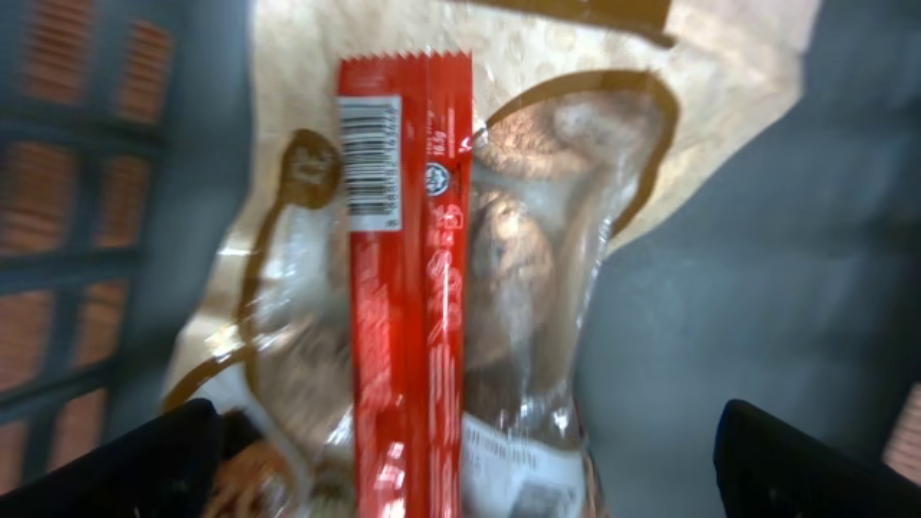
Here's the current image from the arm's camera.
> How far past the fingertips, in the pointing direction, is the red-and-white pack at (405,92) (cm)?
4.5 centimeters along the approach axis.
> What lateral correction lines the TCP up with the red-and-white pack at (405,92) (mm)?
Looks like 13 millimeters left.
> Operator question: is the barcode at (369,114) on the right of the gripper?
No
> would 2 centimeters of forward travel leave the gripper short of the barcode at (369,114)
Yes
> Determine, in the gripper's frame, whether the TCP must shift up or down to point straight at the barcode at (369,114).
The gripper should go up.
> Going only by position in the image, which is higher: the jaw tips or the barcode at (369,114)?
In the image, the barcode at (369,114) appears higher than the jaw tips.
